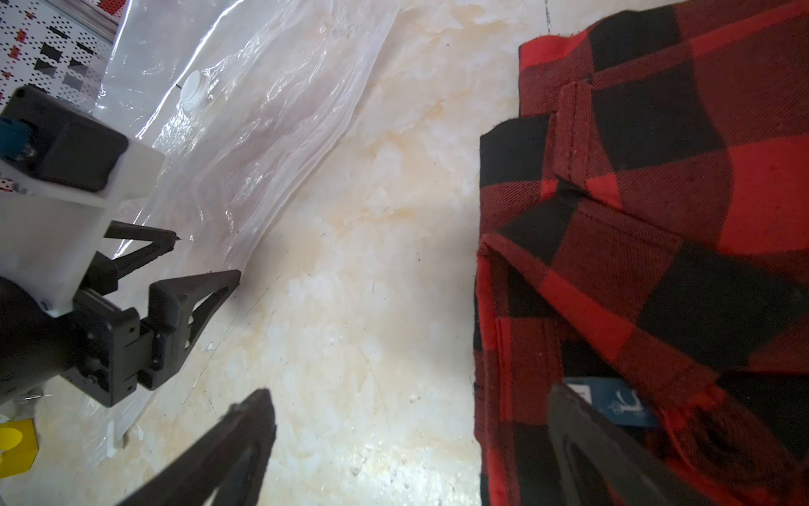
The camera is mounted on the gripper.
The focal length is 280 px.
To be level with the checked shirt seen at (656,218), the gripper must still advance 4 centimetres.
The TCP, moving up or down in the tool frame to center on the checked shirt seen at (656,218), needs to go 5 centimetres up.
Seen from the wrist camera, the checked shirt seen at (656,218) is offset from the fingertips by 10 centimetres to the right.
